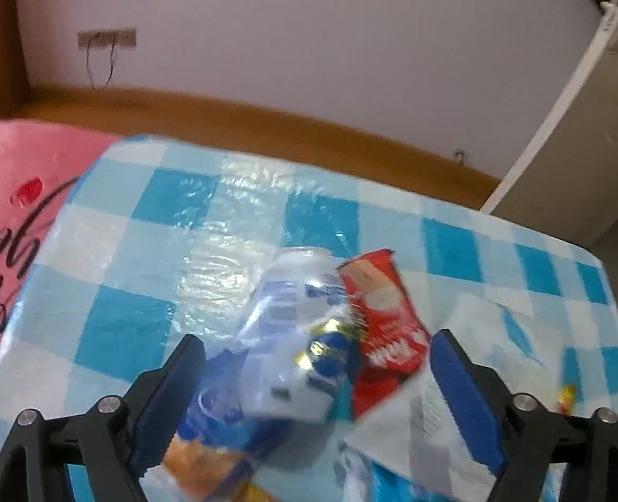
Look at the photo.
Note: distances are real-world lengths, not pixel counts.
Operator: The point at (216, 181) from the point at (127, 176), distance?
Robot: 7.6 cm.
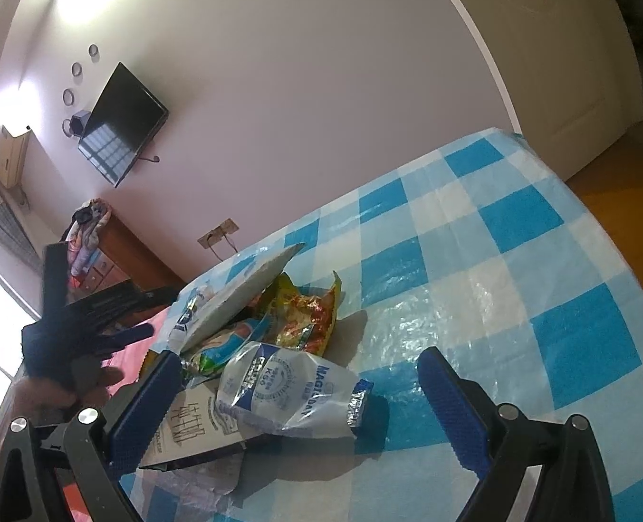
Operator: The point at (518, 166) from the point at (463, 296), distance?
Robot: 14.7 cm.
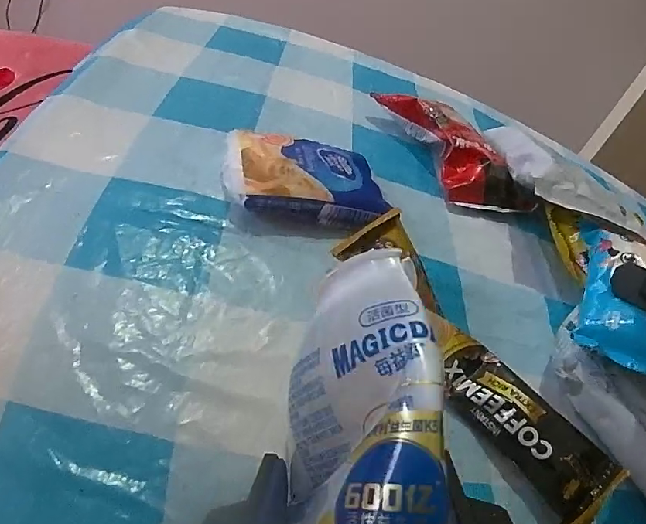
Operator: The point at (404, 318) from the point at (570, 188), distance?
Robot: 19.8 cm.
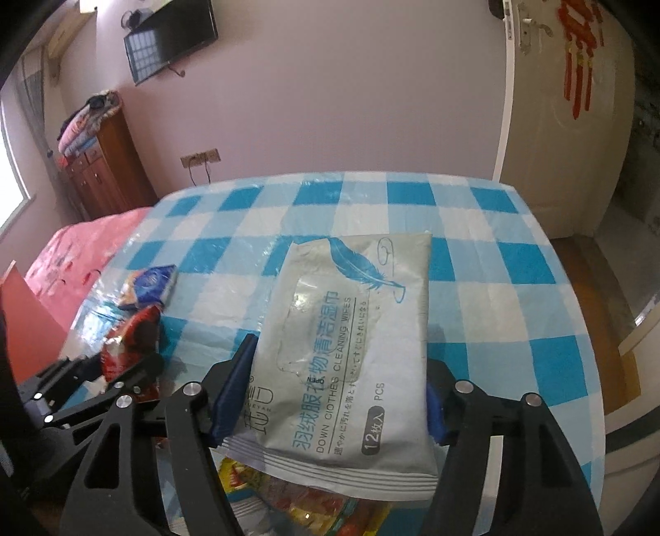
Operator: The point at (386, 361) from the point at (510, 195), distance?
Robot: 32.0 cm.
